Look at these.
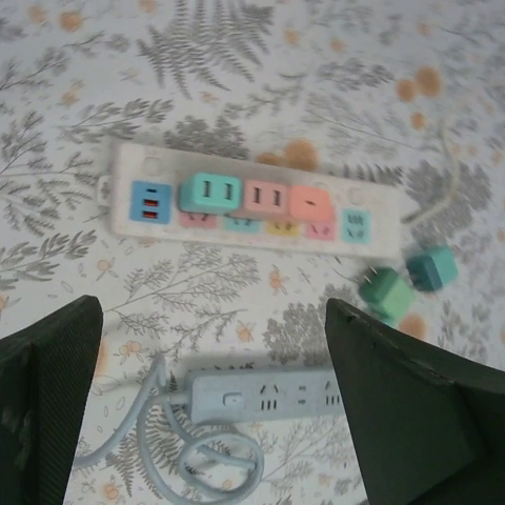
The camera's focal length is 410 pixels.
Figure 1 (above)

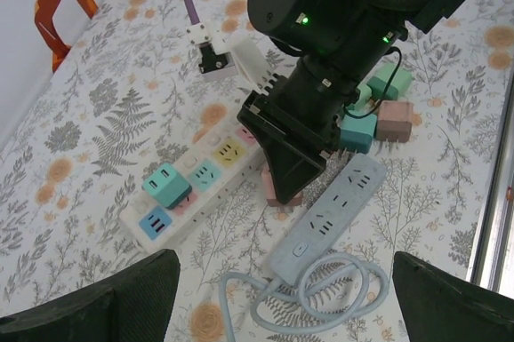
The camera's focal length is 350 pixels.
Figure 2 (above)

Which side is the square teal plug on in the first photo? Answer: right
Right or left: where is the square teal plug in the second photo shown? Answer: left
